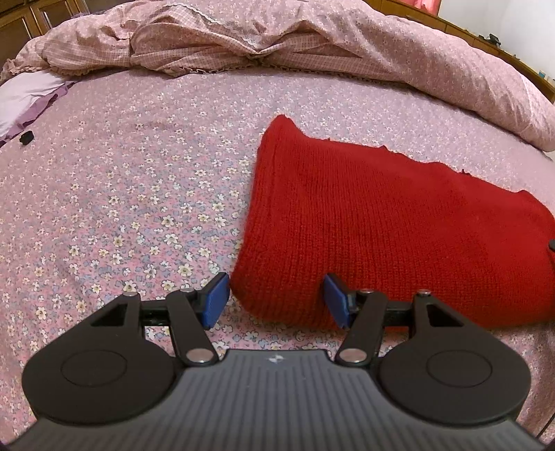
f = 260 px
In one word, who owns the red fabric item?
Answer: Unknown
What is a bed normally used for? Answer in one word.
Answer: Sleeping
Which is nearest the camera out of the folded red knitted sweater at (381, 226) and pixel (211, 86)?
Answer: The folded red knitted sweater at (381, 226)
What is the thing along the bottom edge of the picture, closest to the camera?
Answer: It is a black robotic gripper with two fingers that have blue tips.
